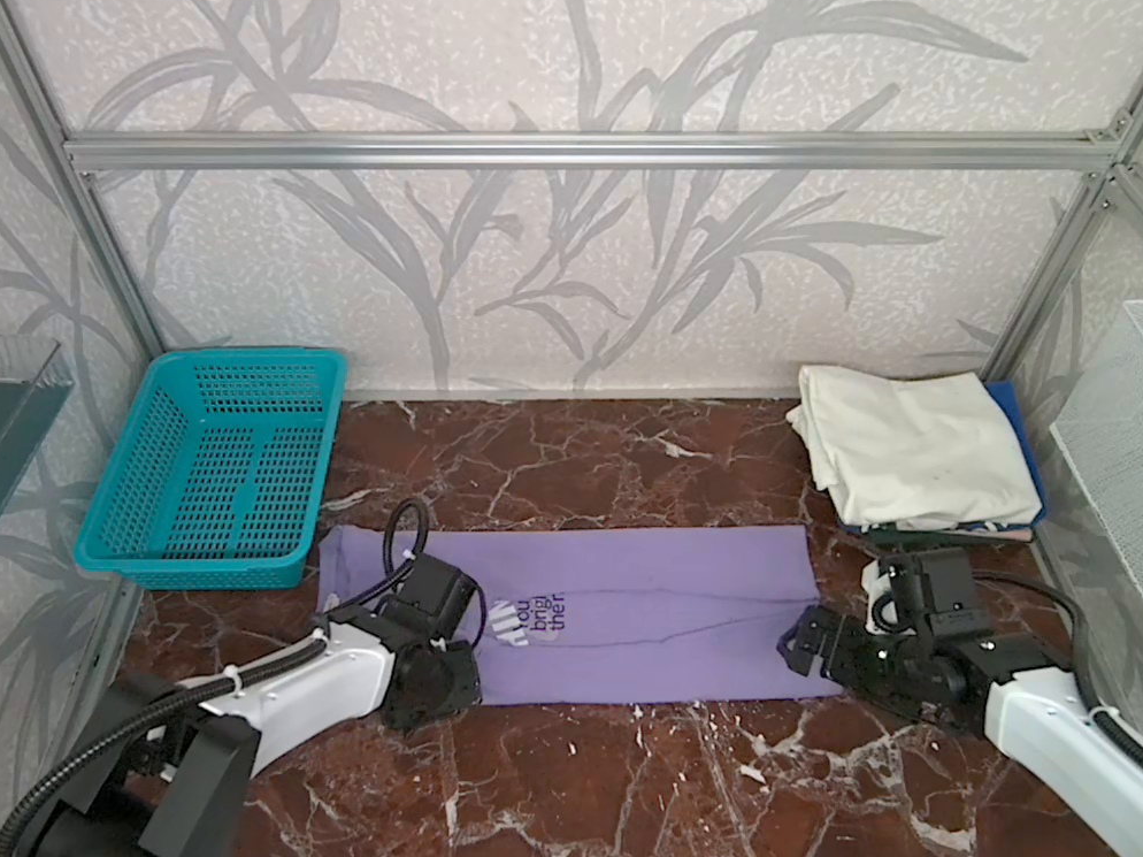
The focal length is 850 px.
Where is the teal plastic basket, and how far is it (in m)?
(220, 477), 1.143 m
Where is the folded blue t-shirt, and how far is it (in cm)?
(1005, 390), 121.2 cm
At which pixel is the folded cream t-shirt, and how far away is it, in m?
(935, 450), 1.061 m
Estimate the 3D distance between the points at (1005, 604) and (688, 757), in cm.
44.2
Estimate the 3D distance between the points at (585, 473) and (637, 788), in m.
0.43
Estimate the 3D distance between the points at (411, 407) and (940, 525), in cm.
72.7
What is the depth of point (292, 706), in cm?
54.6
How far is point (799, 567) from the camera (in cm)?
105.5
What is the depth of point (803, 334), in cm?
121.9
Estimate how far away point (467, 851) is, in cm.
83.8
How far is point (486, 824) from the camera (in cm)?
85.6
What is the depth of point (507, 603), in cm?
102.2
